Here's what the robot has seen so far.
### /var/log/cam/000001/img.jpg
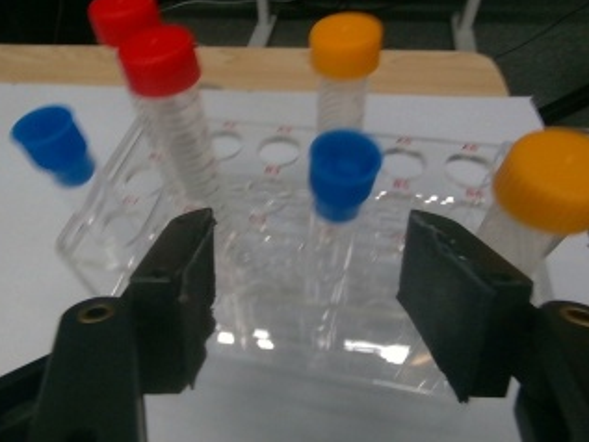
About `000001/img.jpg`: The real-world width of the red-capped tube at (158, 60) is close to 19 mm.
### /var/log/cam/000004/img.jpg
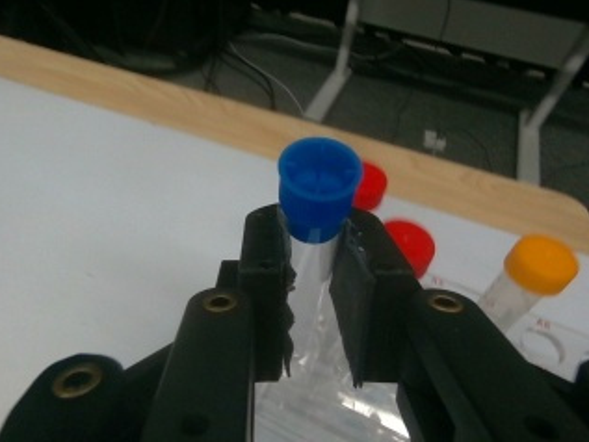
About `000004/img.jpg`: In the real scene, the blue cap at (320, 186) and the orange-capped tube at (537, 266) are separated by 115 mm, point to point.
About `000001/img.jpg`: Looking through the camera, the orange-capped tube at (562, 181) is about 76 mm away.
